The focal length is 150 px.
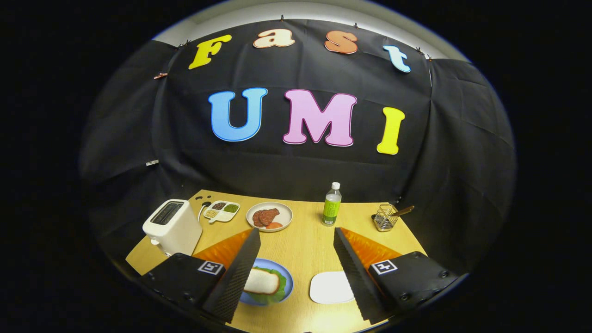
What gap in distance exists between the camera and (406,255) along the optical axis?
0.067 m

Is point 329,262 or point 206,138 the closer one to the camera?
point 329,262

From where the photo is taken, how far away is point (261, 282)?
0.917 ft

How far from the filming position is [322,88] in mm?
619

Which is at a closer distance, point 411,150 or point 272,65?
point 272,65

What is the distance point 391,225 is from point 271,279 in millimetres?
517

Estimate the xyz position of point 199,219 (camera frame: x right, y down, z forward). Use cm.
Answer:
(-45.1, 24.1, 53.4)

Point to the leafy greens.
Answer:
(279, 291)

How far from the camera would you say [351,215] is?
65.1 cm

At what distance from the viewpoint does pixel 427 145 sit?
68.2 centimetres

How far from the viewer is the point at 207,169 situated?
0.793 meters

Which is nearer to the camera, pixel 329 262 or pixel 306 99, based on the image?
pixel 329 262

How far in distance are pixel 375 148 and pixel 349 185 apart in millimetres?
274

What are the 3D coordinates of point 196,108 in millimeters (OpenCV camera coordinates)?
(-598, -422, 648)

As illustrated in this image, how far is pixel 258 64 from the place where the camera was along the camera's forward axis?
0.566m

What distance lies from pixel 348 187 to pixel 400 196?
0.407m

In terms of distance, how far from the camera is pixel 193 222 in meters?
0.407

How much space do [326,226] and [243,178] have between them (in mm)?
523
